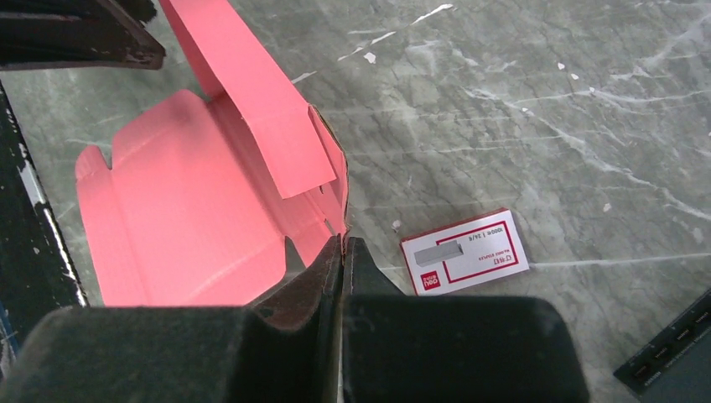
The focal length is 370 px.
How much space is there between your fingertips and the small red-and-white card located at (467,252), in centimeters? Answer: 9.8
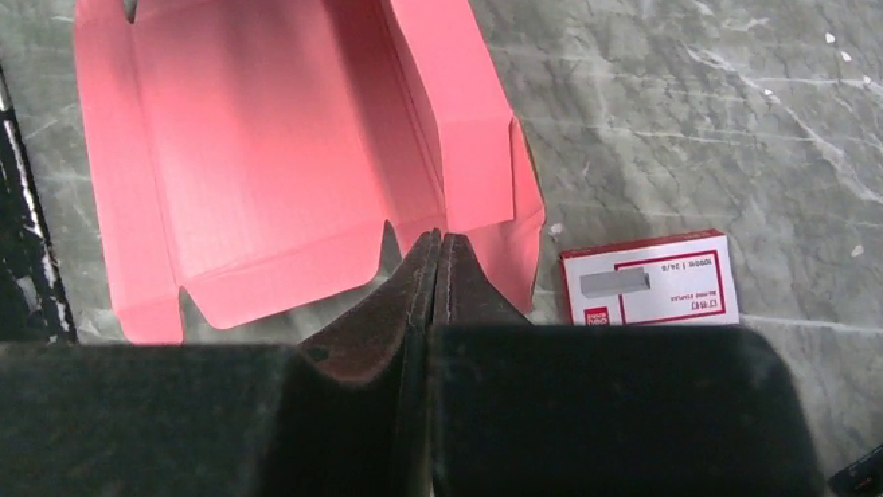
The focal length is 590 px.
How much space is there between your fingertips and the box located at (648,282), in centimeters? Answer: 12.4
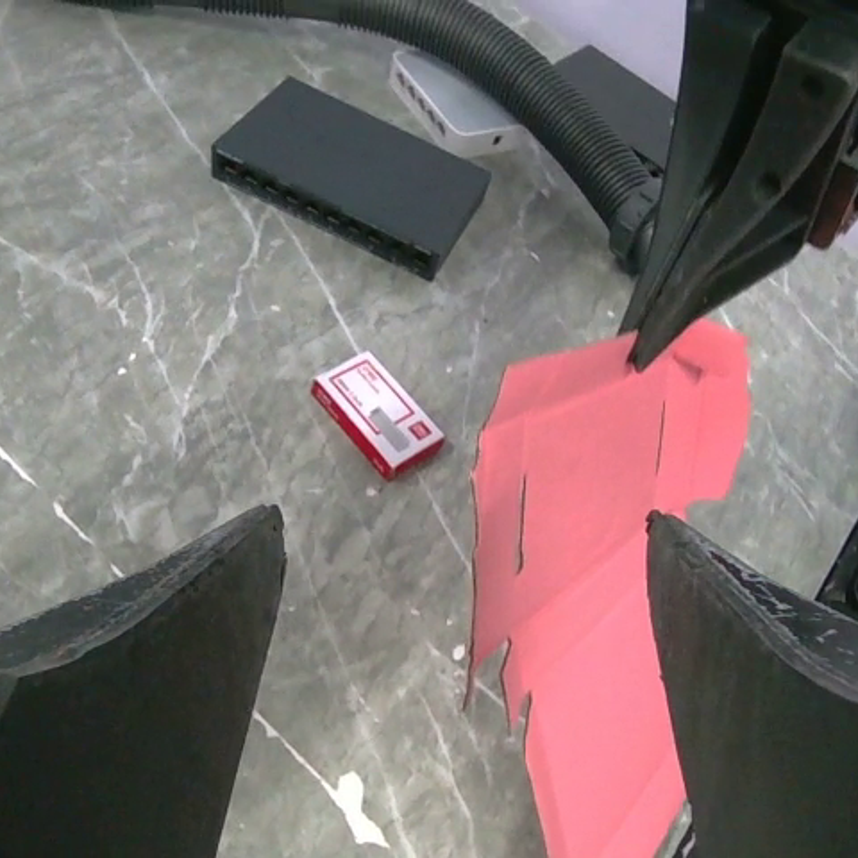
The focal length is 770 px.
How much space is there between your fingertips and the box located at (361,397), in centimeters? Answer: 28.0
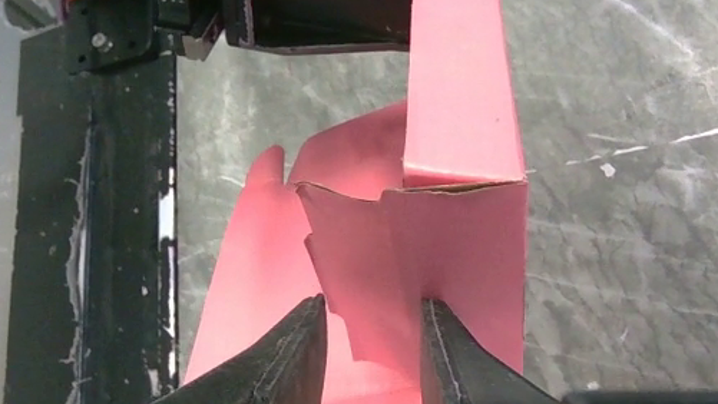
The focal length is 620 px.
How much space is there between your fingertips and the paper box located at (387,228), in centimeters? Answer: 2.2
